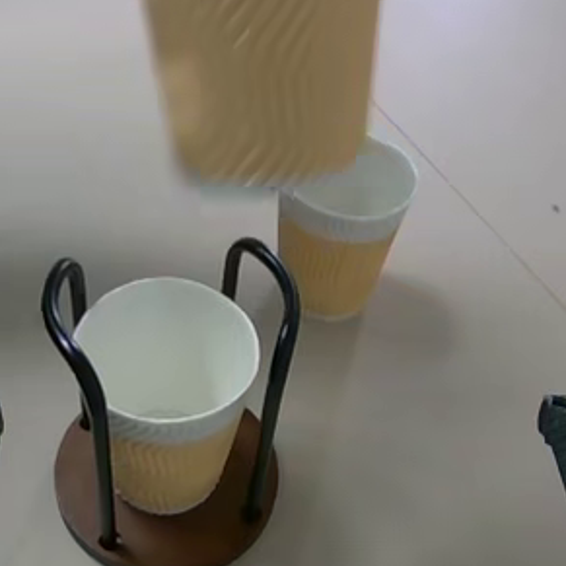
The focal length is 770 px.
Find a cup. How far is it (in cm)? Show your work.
Location: (172, 347)
Opposite edges: (150, 279), (209, 495)
Apparent size = √((209 - 150)² + (495 - 279)²) = 224 px
True size ≈ 9.8 cm
Distance = focal length · true size / apparent size = 770 · 9.8 / 224 = 33.7 cm
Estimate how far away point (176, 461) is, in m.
0.297
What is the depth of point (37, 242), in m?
0.465
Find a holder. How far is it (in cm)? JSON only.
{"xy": [142, 545], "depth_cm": 32.8}
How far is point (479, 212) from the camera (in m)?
0.498
